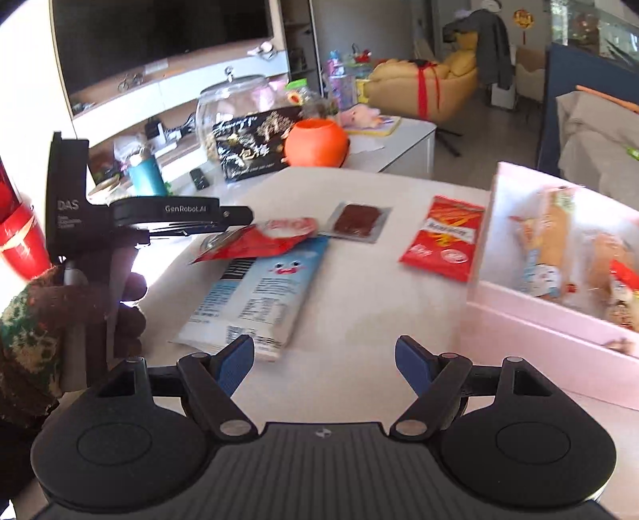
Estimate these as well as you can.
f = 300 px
| the pink box depth (from camera) | 12.6 cm. |
| pixel of the red snack packet | <260, 240> |
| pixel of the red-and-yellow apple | Not found. |
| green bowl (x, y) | Not in view. |
| pale blue packet pixel | <260, 288> |
